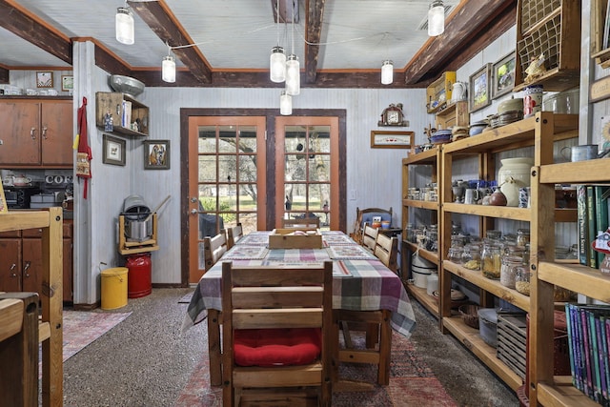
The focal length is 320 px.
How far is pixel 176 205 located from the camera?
3.91 m

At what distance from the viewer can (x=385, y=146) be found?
4.00 meters

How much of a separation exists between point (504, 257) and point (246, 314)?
1.60m

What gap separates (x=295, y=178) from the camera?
4.00m

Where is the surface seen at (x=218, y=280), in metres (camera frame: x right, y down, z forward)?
(-0.42, 0.38, 1.55)

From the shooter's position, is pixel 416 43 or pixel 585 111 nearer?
pixel 585 111

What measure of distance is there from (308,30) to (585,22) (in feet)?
6.15

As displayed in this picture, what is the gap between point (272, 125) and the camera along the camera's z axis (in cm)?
395

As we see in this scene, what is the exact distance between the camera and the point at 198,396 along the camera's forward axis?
5.92ft

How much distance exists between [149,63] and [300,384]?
385 centimetres

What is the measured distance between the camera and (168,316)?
2969 millimetres

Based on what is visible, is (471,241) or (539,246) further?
(471,241)

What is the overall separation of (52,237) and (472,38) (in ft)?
11.4

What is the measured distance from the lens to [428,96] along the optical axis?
3.89 meters

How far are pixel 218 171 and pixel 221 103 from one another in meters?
0.84

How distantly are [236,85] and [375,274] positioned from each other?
10.5 ft

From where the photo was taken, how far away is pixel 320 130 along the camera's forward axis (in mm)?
3982

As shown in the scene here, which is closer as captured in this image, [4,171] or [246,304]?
[246,304]

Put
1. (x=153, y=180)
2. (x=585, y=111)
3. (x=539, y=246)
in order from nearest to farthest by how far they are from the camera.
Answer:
(x=539, y=246)
(x=585, y=111)
(x=153, y=180)

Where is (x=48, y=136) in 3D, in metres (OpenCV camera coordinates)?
(-2.67, -0.69, 3.27)

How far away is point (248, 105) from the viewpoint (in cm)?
394

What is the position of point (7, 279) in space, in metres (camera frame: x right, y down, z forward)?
(-2.89, 0.74, 3.06)

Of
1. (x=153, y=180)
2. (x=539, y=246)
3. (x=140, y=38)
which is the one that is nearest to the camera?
(x=539, y=246)
